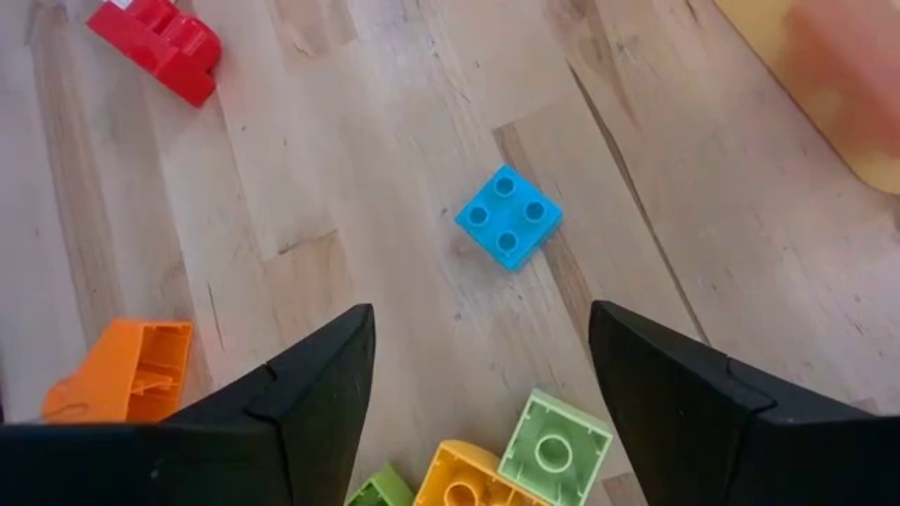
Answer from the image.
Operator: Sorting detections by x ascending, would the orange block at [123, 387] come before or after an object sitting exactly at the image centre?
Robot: before
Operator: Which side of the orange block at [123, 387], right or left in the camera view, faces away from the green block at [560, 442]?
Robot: left
